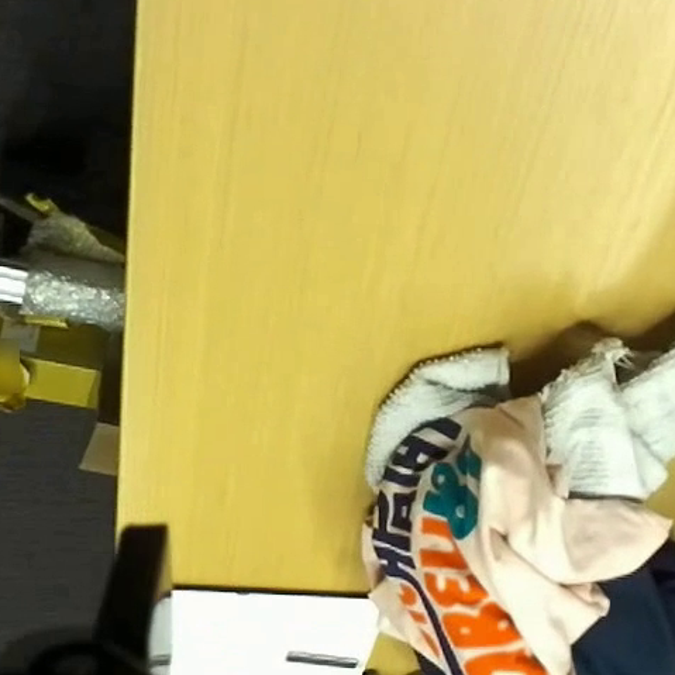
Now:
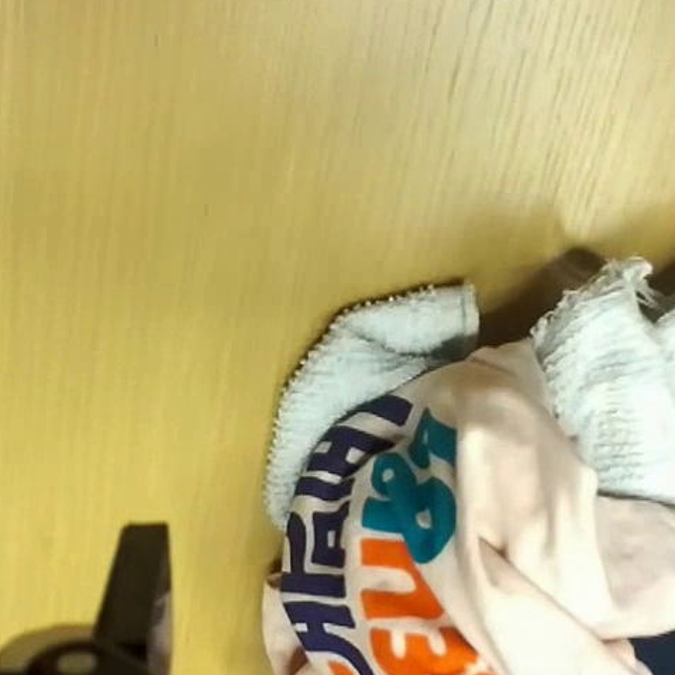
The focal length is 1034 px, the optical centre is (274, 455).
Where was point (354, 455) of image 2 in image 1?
[422, 458]
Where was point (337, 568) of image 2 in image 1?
[406, 532]
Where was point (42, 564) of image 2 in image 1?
[221, 510]
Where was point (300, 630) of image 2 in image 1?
[383, 562]
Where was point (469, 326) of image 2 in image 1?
[502, 379]
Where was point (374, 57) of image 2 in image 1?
[441, 220]
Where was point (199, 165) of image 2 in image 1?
[325, 286]
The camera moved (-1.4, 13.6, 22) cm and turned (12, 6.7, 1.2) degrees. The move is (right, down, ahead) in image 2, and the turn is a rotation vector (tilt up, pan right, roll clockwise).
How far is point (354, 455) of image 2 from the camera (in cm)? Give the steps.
Same point in image 1: (422, 458)
Lens distortion: small
Without the rotation = (422, 458) rotated by (-12, -6.7, -1.2) degrees = (304, 675)
Parallax in y = 675 − 455 = 220 px
Pixels from centre = 675 − 455 = 220 px
Depth = (focal length × move down − pixels from centre × move ahead) ÷ parallax = (1034 × 13.6 − 220 × 22) ÷ 220 = (14062.4 − 4840) ÷ 220 = 9222.4 ÷ 220 = 41.9 cm
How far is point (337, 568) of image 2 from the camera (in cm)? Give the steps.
Same point in image 1: (406, 532)
Lens distortion: small
Without the rotation = (406, 532) rotated by (-12, -6.7, -1.2) degrees = (291, 754)
Parallax in y = 754 − 568 = 186 px
Pixels from centre = 754 − 455 = 299 px
Depth = (focal length × move down − pixels from centre × move ahead) ÷ parallax = (1034 × 13.6 − 299 × 22) ÷ 186 = (14062.4 − 6578) ÷ 186 = 7484.4 ÷ 186 = 40.2 cm
